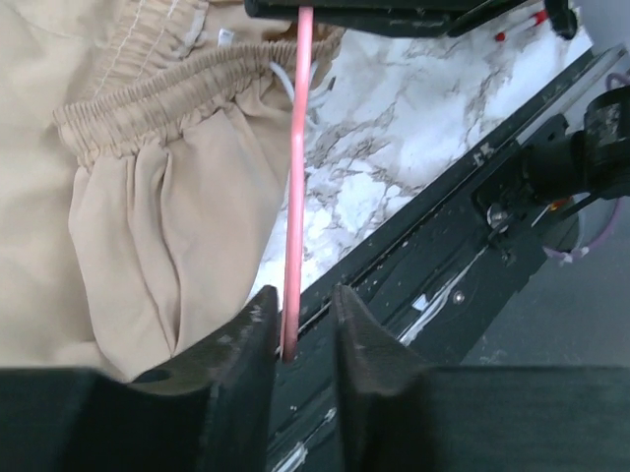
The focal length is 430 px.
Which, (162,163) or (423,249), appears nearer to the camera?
(162,163)

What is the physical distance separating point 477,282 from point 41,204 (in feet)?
1.186

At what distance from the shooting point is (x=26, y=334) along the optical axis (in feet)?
0.721

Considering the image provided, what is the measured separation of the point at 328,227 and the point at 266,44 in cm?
14.3

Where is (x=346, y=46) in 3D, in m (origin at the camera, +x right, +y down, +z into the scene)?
(0.028, -0.169, 0.379)

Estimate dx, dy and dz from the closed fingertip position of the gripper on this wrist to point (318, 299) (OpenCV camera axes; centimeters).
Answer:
(0.6, 3.0, 18.7)

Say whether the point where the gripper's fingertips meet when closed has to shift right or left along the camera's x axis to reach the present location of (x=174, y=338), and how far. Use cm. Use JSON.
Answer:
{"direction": "left", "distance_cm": 7.6}

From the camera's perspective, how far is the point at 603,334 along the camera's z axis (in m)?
0.492

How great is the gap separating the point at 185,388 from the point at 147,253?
0.193 meters

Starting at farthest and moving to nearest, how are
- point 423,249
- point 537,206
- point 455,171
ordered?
point 537,206 → point 455,171 → point 423,249

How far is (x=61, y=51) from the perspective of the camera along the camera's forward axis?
271 mm

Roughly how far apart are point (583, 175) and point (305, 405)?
33.0 centimetres

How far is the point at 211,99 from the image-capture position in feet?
0.914

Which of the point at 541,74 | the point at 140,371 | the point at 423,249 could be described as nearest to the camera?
the point at 140,371

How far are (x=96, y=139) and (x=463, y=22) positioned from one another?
0.201 meters

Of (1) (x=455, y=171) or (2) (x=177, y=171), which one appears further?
(1) (x=455, y=171)

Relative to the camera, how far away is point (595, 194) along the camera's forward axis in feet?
1.257

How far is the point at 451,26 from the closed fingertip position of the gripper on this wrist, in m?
0.118

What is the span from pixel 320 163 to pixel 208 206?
0.116 metres

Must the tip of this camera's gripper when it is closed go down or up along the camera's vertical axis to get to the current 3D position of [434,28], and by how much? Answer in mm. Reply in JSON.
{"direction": "up", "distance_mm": 101}

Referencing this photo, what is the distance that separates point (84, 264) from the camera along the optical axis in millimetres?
231

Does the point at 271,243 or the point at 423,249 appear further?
the point at 423,249

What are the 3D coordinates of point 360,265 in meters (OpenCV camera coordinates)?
(0.039, 0.024, 0.357)

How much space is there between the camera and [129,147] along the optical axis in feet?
0.831

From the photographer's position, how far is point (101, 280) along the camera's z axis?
0.232 metres

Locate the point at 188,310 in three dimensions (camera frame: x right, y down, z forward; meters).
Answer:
(-0.072, 0.043, 0.246)

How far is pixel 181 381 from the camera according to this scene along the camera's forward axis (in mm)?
69
